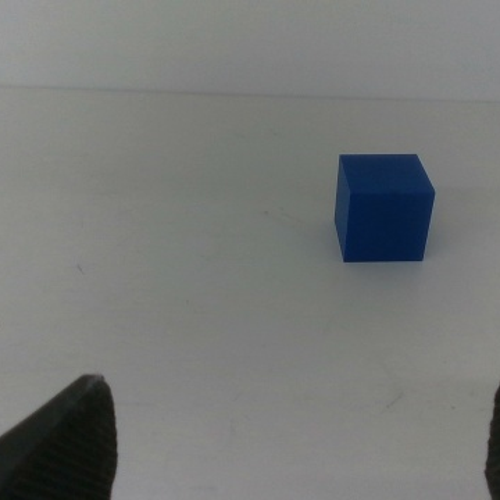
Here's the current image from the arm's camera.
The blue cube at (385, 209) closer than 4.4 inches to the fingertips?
No.

